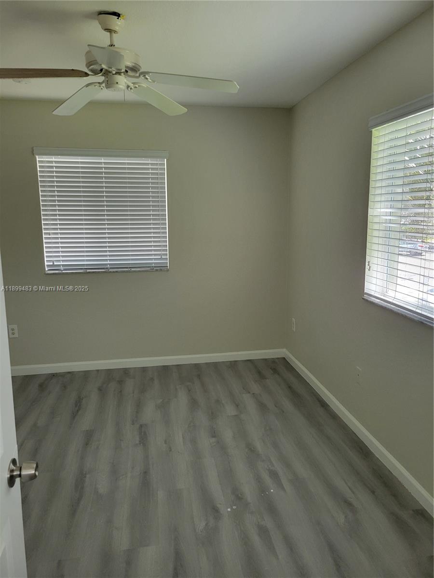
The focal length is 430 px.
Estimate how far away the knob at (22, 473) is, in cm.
102.0
